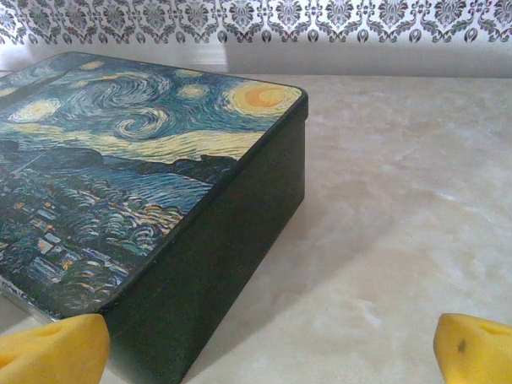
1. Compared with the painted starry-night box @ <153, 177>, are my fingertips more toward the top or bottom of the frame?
Bottom
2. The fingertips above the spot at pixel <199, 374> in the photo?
Yes
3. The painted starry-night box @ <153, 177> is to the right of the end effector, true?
No
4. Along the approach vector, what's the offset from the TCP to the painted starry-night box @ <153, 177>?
Approx. 0.075 m
